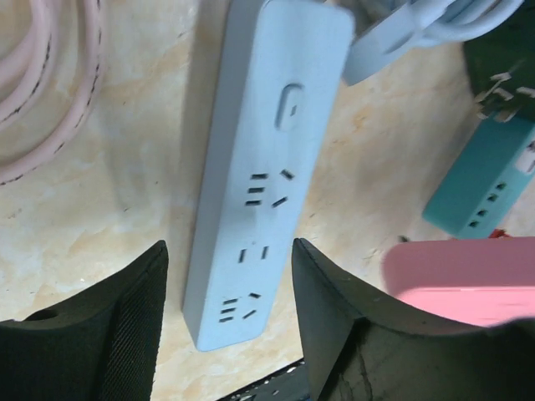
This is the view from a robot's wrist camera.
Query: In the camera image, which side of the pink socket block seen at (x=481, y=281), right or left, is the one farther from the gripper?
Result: right
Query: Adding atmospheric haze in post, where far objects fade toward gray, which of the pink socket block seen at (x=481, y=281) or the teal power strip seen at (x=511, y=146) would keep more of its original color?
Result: the pink socket block
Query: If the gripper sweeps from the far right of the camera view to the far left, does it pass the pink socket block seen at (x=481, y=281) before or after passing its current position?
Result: before
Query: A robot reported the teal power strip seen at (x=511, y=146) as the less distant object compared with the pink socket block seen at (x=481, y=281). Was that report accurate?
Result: no
